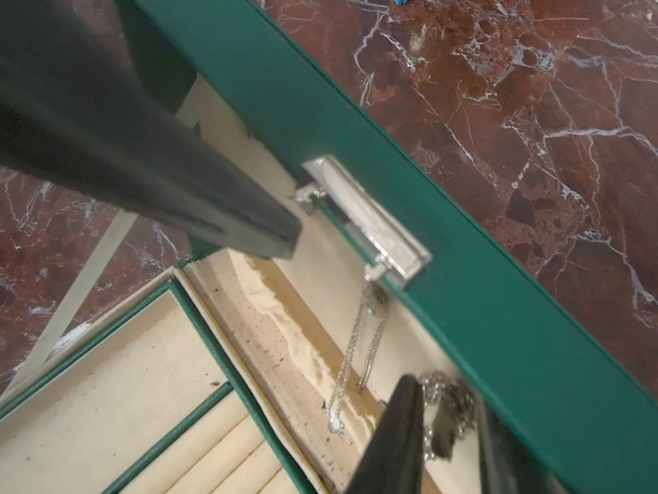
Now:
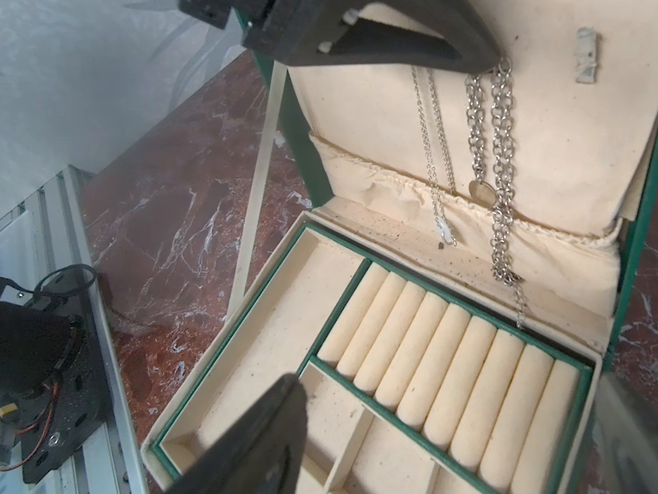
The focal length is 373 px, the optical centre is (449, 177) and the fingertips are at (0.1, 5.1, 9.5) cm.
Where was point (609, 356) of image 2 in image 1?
out of view
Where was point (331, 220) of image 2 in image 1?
[204, 297]
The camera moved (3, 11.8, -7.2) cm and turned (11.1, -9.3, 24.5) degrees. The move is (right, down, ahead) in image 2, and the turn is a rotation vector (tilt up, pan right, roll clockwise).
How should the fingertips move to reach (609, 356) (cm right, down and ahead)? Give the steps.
In image 1: out of view, so can't triangulate
Depth by eye ≈ 18.6 cm
Right of the camera ≈ 8.0 cm
Down from the camera ≈ 8.3 cm
Offset = (right, down, depth) - fingertips = (8.0, 8.3, 18.6) - (0.1, 5.1, 9.5) = (7.9, 3.2, 9.1) cm
Between the fingers? no
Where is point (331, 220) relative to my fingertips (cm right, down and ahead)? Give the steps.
In image 1: (204, 297)
Lens distortion: small
With the camera's turn undone = (204, 297) rotated by (-11.1, 9.3, -24.5) degrees = (347, 452)
Parallax in y = 452 - 220 = 232 px
Pixels from centre = 452 - 177 = 275 px
Depth = (focal length × move down - pixels from centre × move ahead) / parallax = (373 × 11.8 - 275 × (-7.2)) / 232 = (4401.4 - (-1980)) / 232 = 6381.4 / 232 = 27.5 cm
Right of the camera ≈ -8.7 cm
Down from the camera ≈ 2.9 cm
Offset = (right, down, depth) - fingertips = (-8.7, 2.9, 27.5) - (0.1, 5.1, 9.5) = (-8.8, -2.2, 18.0) cm
Between the fingers? no
